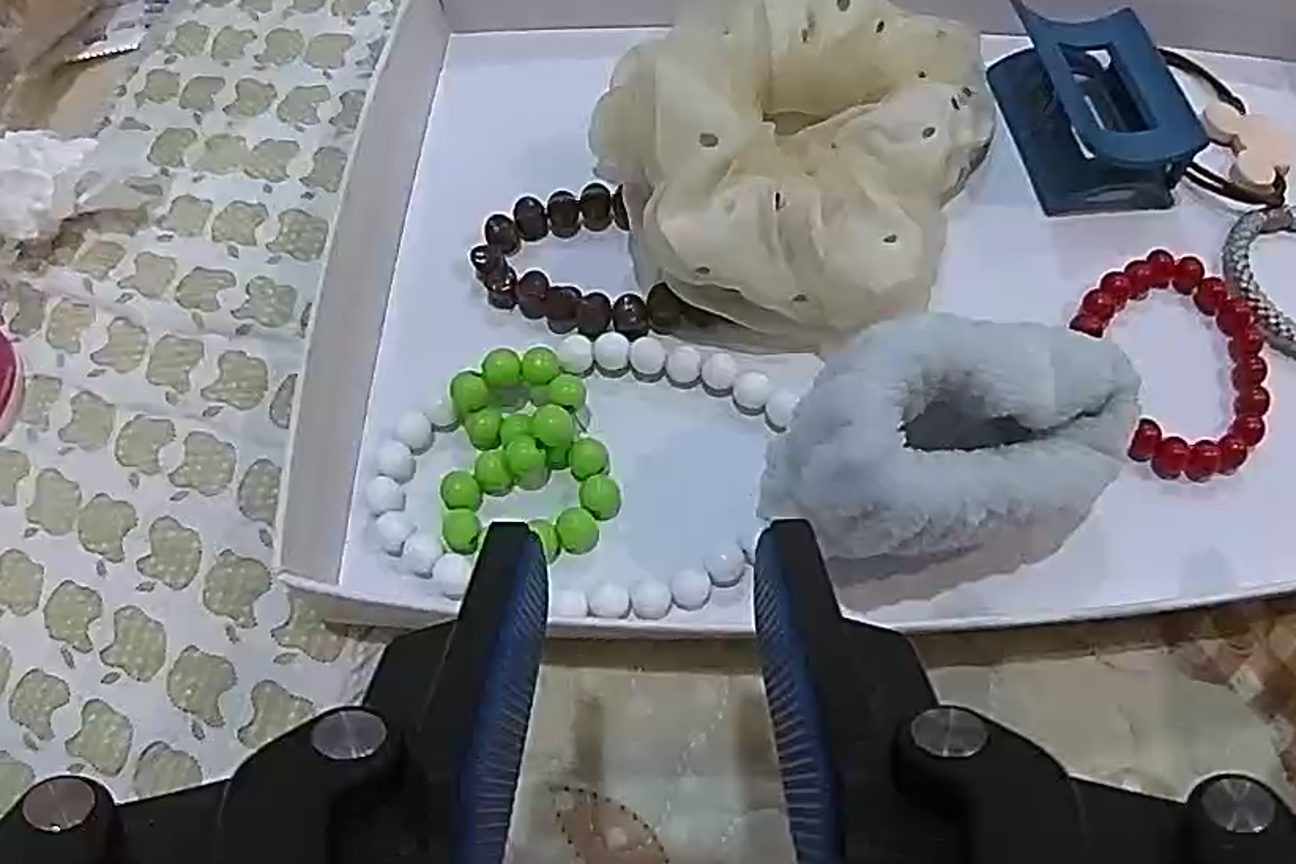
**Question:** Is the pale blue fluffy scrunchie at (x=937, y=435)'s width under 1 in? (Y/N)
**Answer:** N

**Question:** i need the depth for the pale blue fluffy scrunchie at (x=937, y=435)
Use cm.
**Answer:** The pale blue fluffy scrunchie at (x=937, y=435) lies at roughly 19.5 cm from the camera.

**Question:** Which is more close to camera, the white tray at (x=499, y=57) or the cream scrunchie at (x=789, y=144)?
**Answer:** Of the two, the white tray at (x=499, y=57) and the cream scrunchie at (x=789, y=144), the one nearest the camera is the cream scrunchie.

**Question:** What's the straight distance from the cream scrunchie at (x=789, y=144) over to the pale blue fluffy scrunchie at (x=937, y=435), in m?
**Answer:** The direct distance between the cream scrunchie at (x=789, y=144) and the pale blue fluffy scrunchie at (x=937, y=435) works out to 0.090 m.

